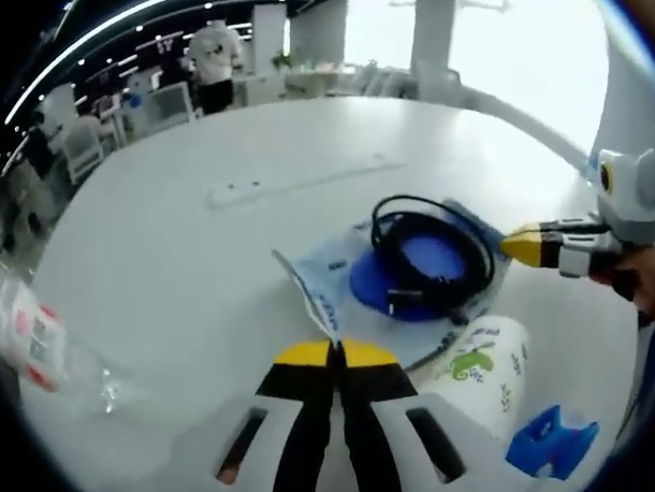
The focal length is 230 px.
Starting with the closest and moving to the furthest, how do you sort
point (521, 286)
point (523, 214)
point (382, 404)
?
1. point (382, 404)
2. point (521, 286)
3. point (523, 214)

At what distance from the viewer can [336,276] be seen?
0.17m

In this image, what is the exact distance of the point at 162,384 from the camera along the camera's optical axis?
10.6 centimetres

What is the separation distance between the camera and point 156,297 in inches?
6.08

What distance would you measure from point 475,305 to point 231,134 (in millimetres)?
523

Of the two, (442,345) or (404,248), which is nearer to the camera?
(442,345)

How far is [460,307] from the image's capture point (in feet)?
0.48

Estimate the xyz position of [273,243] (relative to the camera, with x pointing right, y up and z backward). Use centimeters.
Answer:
(-4.9, 0.2, -20.3)

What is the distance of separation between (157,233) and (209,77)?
2.26 m

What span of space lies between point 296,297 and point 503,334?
139mm

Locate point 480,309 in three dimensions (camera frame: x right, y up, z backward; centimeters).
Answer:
(12.2, -5.1, -14.7)

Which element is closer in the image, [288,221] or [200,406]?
[200,406]

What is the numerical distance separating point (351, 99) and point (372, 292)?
0.85m

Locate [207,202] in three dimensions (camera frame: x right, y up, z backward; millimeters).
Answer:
(-147, 53, -248)

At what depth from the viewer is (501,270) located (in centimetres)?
16.8

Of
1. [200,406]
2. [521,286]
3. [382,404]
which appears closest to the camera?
[382,404]

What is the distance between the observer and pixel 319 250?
18.7 centimetres

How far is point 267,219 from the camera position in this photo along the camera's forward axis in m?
0.23

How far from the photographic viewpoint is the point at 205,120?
1.848 ft

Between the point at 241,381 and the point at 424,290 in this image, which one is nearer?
the point at 241,381

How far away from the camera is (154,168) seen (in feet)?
1.12

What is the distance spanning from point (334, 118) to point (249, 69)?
163.39 inches

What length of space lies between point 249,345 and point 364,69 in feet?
8.95
